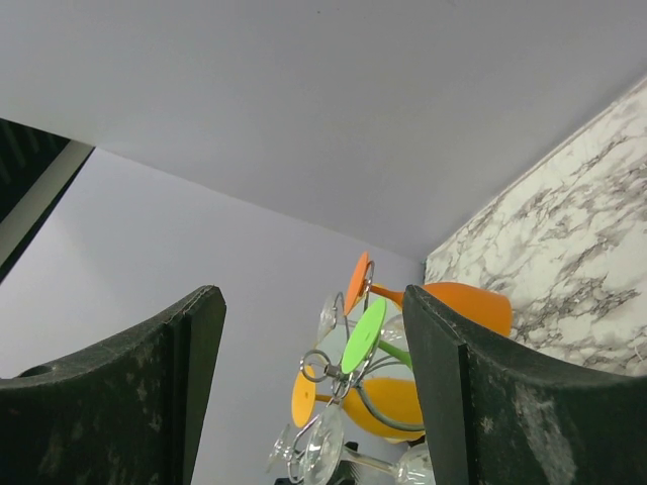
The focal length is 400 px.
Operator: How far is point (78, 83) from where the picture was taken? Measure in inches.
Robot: Roughly 32.2 in from the viewpoint.
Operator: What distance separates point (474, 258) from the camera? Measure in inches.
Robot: About 34.4 in.
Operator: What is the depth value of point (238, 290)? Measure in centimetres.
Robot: 95.3 cm, roughly.
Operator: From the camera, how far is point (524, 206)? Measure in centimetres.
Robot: Depth: 76.7 cm.
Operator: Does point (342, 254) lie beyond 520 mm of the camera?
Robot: yes
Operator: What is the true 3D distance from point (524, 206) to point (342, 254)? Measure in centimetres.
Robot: Close to 48.5 cm.
